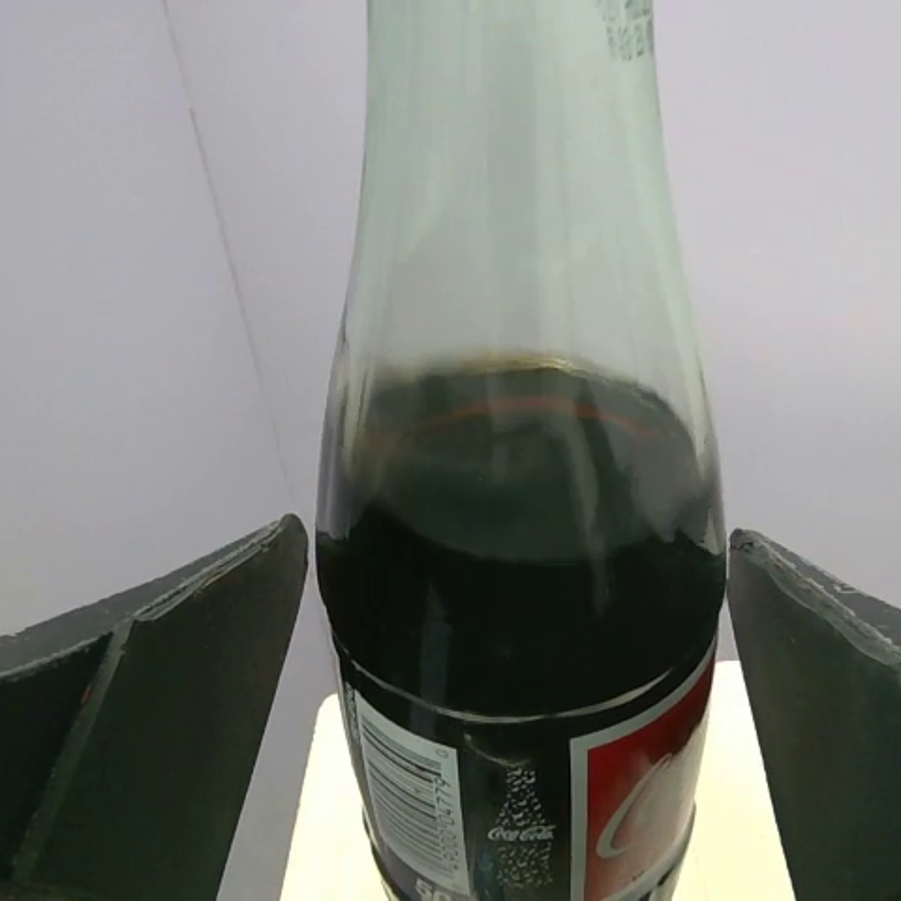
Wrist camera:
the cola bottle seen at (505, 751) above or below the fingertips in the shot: below
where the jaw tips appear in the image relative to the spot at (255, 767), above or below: above
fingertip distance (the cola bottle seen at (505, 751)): 5.6 centimetres
